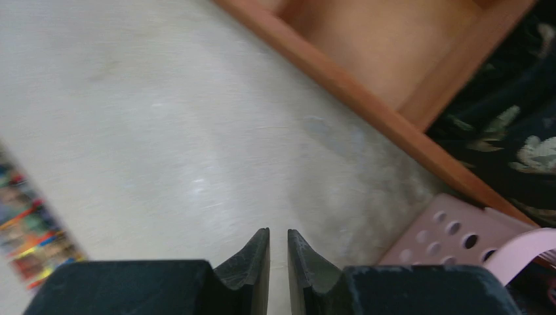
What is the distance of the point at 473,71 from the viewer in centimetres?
12.3

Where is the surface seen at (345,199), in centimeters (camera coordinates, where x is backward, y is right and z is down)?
(-18.9, 4.2, 2.6)

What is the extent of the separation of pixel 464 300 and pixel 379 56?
0.520 feet

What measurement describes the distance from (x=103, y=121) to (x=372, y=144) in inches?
7.00

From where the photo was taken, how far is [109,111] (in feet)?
0.613

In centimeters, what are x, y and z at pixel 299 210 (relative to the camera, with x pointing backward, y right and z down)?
(-19.2, 1.1, 3.4)

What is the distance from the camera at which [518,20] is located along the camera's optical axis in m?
0.118

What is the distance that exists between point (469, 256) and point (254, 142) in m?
0.133

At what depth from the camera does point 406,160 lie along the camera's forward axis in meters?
0.183

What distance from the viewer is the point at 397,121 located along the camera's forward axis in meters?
0.131

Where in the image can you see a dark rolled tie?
[518, 144]

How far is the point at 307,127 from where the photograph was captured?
0.182m

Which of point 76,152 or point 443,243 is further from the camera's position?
point 76,152

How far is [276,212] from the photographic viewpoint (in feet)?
0.634

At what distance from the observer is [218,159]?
0.189 m

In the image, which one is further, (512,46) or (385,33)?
(385,33)

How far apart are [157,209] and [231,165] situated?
2.45 inches

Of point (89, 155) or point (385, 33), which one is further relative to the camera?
point (89, 155)
